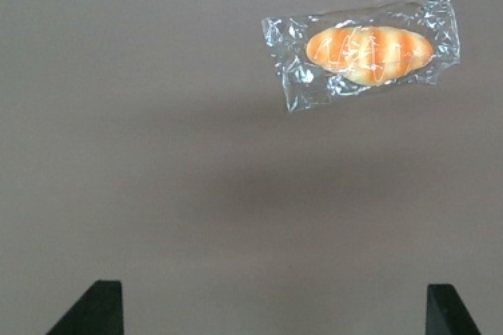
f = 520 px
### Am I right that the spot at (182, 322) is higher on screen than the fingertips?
No.

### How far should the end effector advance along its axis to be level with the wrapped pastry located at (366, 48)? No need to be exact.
399 millimeters.

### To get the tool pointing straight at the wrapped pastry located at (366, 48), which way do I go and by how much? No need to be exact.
75 millimeters to the right, 41 millimeters up.

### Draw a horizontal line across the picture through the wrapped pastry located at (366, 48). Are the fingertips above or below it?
Below.

